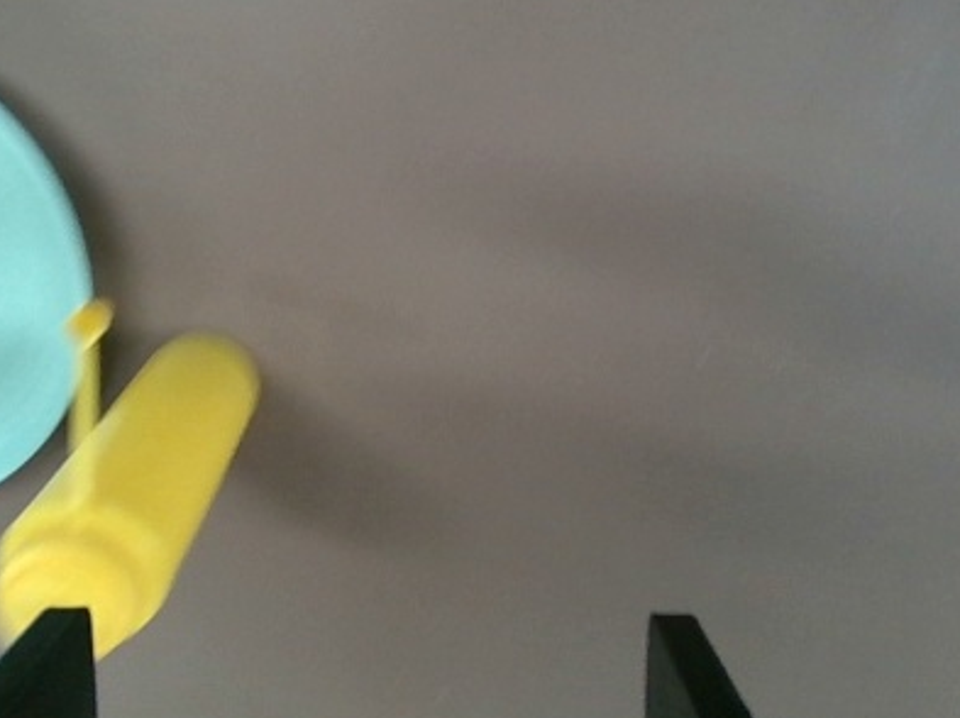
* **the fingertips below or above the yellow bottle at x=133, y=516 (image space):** below
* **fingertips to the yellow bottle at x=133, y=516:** 13.4 centimetres
